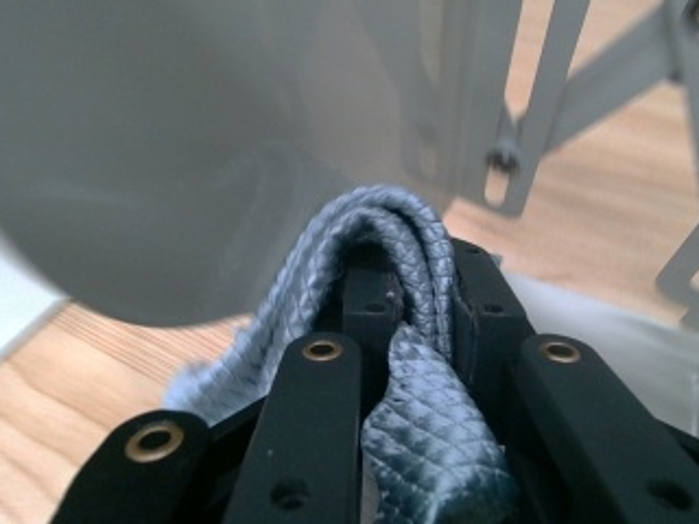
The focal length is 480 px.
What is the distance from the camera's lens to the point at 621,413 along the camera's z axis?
0.058m

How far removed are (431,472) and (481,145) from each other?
0.353 ft

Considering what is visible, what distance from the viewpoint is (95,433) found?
0.149 metres

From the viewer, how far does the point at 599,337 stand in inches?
5.90

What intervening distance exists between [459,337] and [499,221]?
0.105 m

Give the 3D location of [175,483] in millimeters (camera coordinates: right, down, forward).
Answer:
(-19, 25, 54)

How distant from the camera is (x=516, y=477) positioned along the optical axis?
0.218 ft

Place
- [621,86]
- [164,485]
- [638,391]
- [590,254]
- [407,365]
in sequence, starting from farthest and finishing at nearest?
[590,254] > [638,391] > [621,86] > [407,365] > [164,485]

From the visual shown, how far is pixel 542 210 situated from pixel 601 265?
0.030m

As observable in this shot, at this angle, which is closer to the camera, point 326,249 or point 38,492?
point 326,249

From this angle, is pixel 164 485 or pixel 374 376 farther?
pixel 374 376

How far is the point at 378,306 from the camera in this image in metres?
0.083

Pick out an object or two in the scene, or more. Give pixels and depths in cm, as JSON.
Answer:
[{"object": "folded grey quilted cloth", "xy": [431, 420], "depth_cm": 6.9}]

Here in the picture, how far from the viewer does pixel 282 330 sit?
0.095m

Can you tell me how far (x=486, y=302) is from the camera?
0.082m

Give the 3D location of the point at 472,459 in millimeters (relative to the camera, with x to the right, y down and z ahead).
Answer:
(17, 27, 64)

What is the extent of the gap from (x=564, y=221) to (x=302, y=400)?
0.485 feet

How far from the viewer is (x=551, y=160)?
7.67 inches
